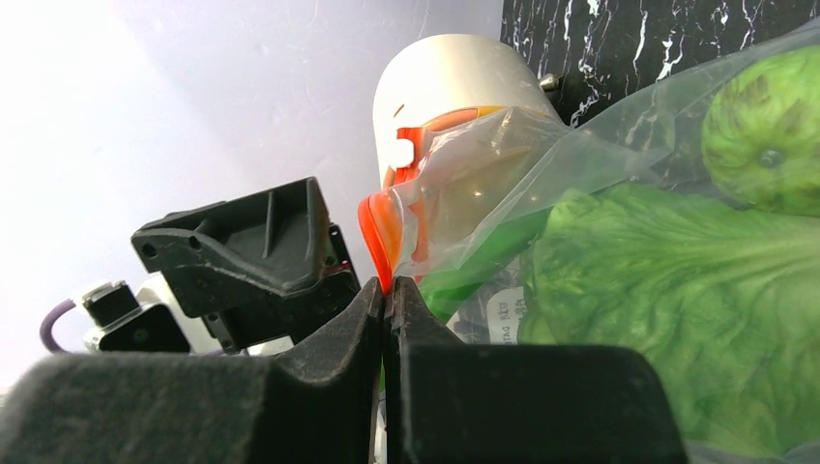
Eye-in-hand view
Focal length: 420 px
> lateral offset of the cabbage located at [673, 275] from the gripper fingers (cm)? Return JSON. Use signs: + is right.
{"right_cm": 15.4}
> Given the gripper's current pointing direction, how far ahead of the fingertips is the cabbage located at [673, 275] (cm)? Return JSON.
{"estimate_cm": 4.4}
